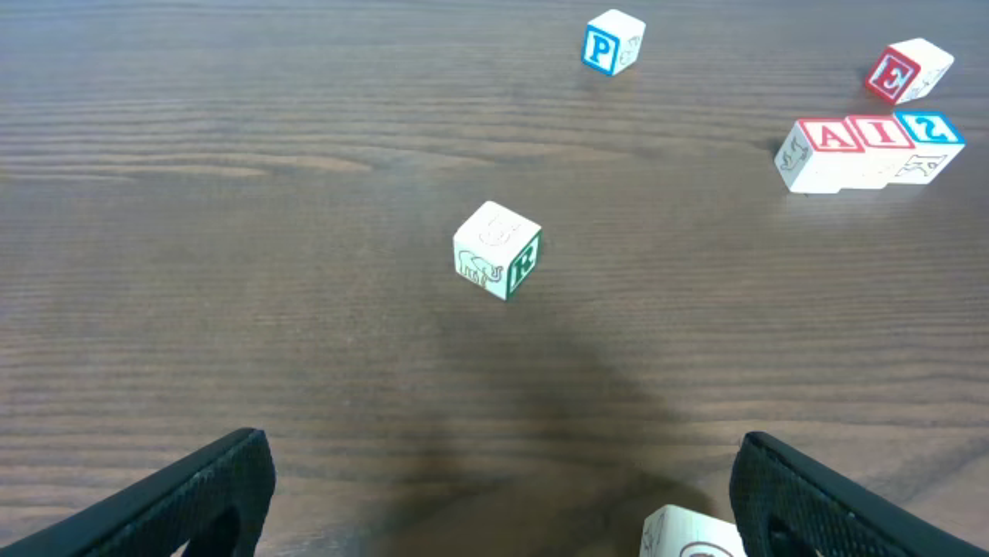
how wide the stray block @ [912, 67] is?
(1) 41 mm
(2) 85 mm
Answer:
1
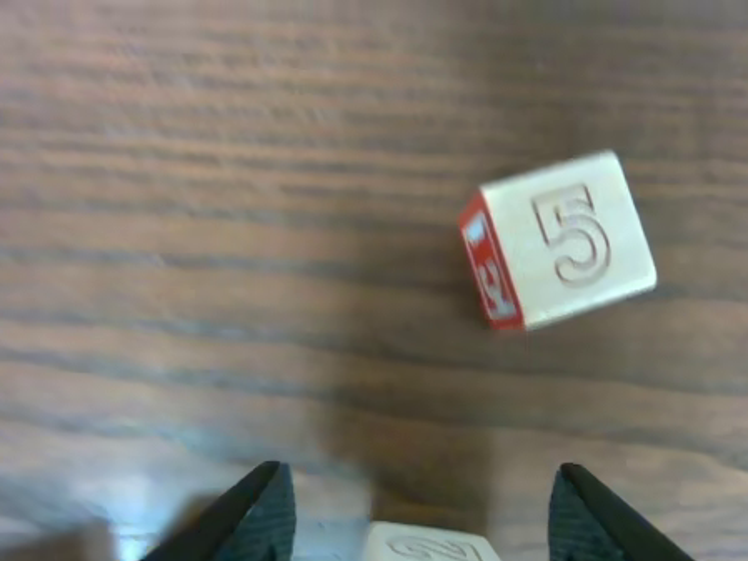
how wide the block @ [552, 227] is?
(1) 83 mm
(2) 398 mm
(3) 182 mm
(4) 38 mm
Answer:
4
